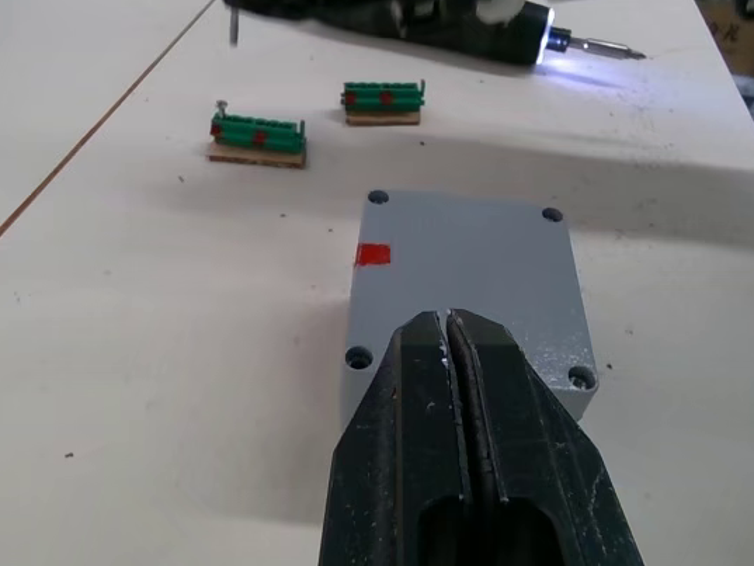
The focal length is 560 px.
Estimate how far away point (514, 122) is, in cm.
33.5
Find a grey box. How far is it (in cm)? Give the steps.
Location: (465, 291)
Endpoints: (348, 308), (583, 308)
Apparent size = 583 - 348 = 235 px
Actual size ≈ 7.1 cm
Depth = focal length · actual size / apparent size = 560 · 7.1 / 235 = 16.9 cm
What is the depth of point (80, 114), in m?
0.302
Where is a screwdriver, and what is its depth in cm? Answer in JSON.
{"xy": [514, 40], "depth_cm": 36.5}
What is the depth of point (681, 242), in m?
0.277
